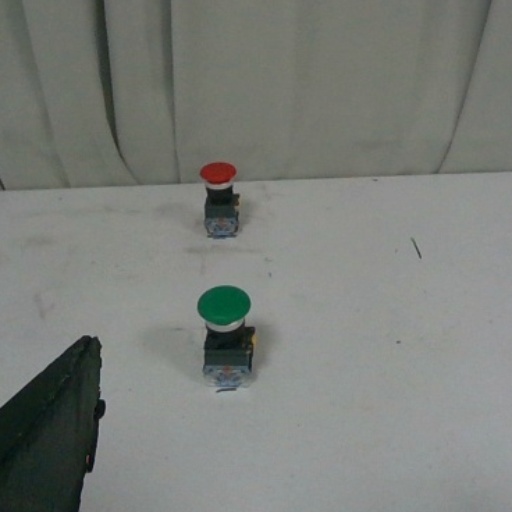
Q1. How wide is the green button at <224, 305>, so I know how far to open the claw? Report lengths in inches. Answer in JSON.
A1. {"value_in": 1.4}

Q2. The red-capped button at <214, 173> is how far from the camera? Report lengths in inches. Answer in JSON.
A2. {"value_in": 22.7}

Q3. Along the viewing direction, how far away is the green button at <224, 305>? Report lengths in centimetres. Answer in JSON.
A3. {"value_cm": 39.1}

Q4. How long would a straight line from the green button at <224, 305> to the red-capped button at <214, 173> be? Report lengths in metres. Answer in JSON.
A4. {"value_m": 0.216}

